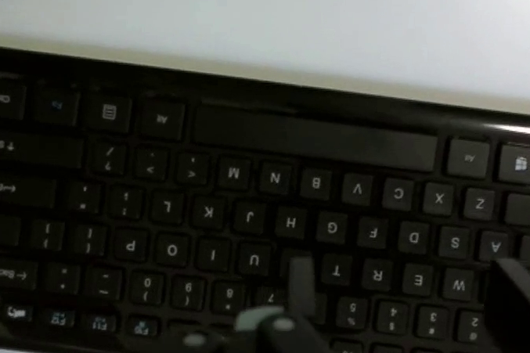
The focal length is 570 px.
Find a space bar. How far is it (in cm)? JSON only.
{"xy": [228, 127], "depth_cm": 25.9}
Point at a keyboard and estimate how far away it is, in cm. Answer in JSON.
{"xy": [55, 204], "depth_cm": 26.1}
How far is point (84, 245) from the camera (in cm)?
26.0
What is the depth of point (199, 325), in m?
0.263
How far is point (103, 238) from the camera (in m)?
0.260
